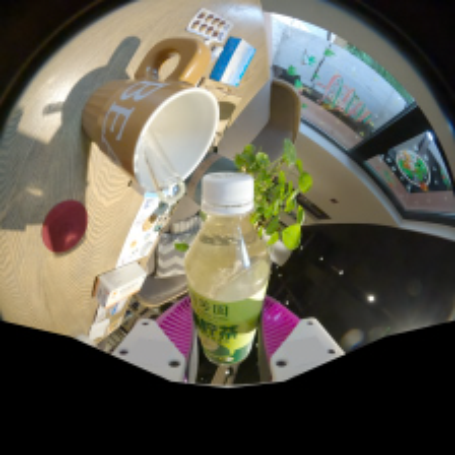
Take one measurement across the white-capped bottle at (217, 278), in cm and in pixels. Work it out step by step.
Actual size ≈ 4.5 cm
Opposite edges: (187, 278), (269, 278)
Apparent size = 269 − 187 = 82 px
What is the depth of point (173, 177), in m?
0.140
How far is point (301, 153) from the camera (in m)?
1.799
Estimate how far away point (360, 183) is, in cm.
138.7
